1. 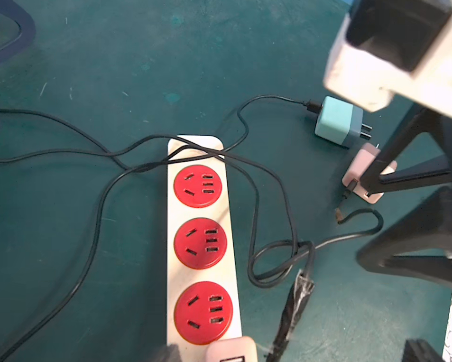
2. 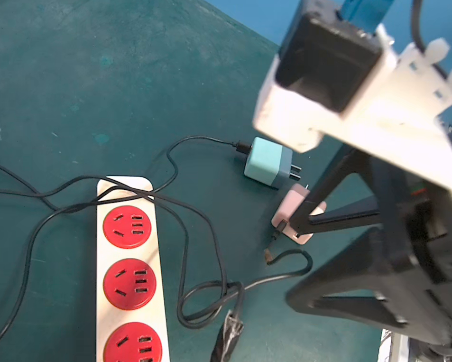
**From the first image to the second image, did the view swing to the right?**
Yes

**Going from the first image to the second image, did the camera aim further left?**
No

